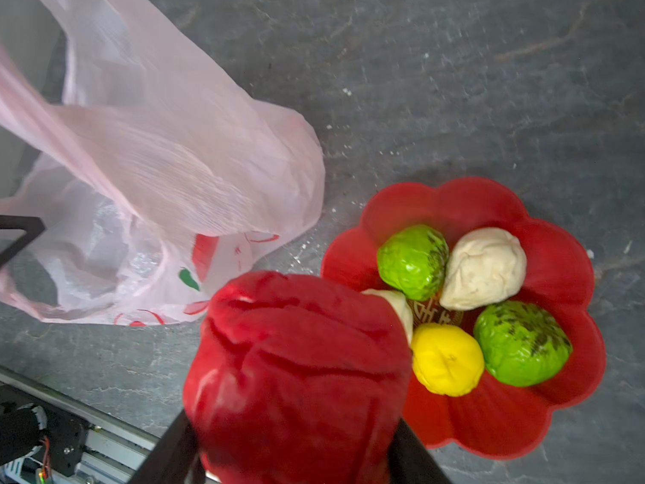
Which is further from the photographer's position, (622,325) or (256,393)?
(622,325)

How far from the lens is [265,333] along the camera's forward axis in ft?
0.24

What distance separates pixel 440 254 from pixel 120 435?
482mm

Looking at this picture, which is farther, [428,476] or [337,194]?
[337,194]

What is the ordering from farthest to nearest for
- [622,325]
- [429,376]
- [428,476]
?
[622,325] > [429,376] > [428,476]

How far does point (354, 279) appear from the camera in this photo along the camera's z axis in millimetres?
347

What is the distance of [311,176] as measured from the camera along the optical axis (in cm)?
31.1

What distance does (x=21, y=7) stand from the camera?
55.1 cm

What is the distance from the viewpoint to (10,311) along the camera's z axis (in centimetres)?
45.8

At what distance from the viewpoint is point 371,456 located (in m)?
0.07

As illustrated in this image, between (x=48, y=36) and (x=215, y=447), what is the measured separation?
947 millimetres

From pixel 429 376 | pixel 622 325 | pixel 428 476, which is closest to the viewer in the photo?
pixel 428 476

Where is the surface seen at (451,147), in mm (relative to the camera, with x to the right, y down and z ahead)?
(157, -109, 375)

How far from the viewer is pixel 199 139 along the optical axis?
18.8cm

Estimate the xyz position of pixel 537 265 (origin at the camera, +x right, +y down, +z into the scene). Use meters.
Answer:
(0.213, 0.023, 0.312)

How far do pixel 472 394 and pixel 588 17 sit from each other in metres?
0.43

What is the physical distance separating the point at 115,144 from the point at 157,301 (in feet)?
0.48

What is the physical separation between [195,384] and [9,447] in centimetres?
53.8

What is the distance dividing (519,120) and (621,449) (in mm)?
327

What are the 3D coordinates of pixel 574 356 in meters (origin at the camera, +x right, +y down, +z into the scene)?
(0.224, 0.097, 0.283)

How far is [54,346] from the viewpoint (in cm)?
42.9

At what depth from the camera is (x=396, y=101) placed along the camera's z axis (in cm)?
39.8

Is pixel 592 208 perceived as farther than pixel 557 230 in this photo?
Yes
